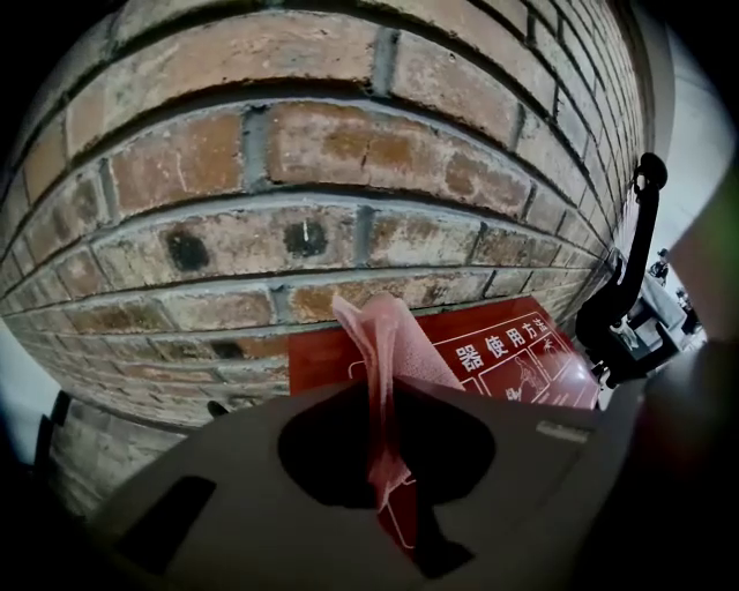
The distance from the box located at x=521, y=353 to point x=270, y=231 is 25.1 cm.
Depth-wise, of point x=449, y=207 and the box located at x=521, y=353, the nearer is point x=449, y=207.
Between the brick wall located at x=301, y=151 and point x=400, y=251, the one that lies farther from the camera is point x=400, y=251.
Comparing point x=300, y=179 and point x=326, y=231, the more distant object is point x=326, y=231.
